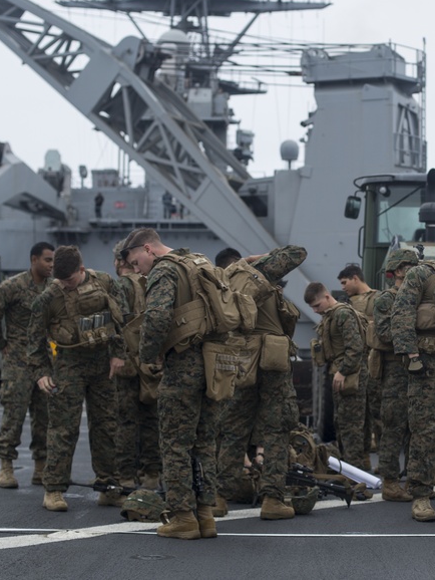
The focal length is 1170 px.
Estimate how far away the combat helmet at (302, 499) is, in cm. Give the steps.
Edge pixels: (289, 499), (318, 499)
Physical size ~ 19.6 cm
Apparent size = 318 - 289 = 29 px
Distance = focal length * physical size / apparent size = 1170 * 19.6 / 29 = 790.8 cm
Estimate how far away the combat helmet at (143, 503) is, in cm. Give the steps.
Edge pixels: (121, 505), (165, 505)
Physical size ~ 27.2 cm
Apparent size = 165 - 121 = 44 px
Distance = focal length * physical size / apparent size = 1170 * 27.2 / 44 = 723.3 cm
